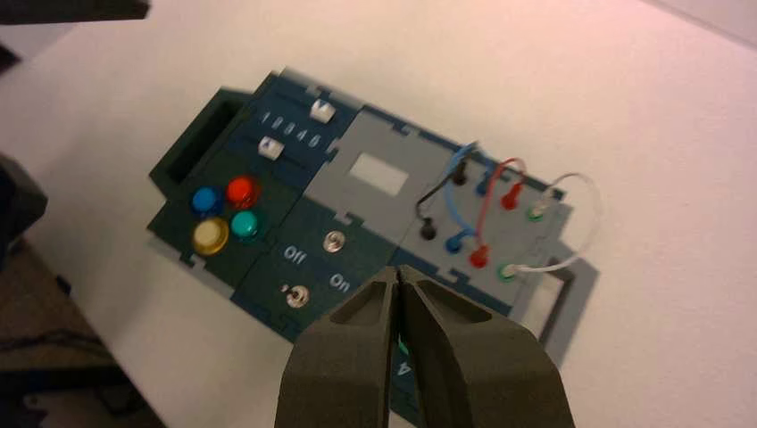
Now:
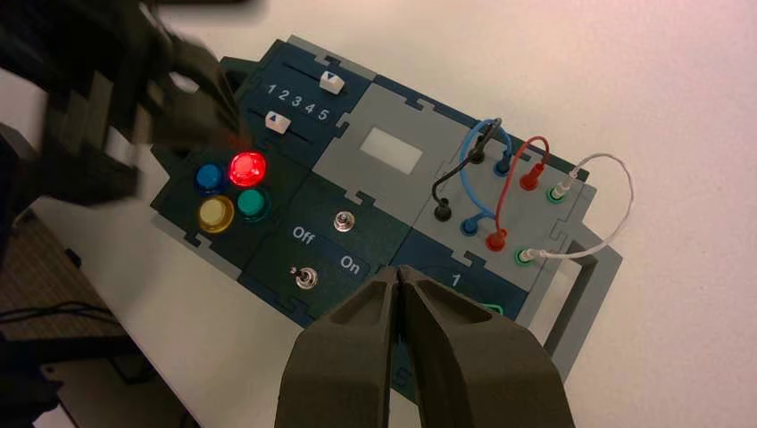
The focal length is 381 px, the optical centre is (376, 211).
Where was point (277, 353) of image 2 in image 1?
[268, 374]
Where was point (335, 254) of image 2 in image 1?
[325, 273]
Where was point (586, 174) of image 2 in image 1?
[561, 193]
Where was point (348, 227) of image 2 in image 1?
[338, 247]
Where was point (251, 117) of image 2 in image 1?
[245, 144]
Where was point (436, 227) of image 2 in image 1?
[422, 246]
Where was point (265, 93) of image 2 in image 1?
[259, 121]
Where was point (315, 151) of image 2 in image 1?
[306, 175]
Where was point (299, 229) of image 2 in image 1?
[291, 249]
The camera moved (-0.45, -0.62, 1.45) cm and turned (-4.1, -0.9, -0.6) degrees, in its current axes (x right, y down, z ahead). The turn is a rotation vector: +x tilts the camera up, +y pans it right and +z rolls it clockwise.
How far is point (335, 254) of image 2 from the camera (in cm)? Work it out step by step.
Same point in image 1: (325, 273)
Lens distortion: small
With the camera's turn undone = (325, 273) rotated by (4.1, 0.9, 0.6) degrees = (331, 245)
Disparity in y = 245 - 254 = -9 px, too small to triangulate
Estimated depth ~ 29.9 cm
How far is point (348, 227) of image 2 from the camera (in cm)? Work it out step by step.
Same point in image 1: (338, 247)
Lens distortion: small
With the camera's turn undone = (338, 247) rotated by (4.1, 0.9, 0.6) degrees = (344, 219)
Disparity in y = 219 - 227 = -8 px, too small to triangulate
Estimated depth ~ 30.4 cm
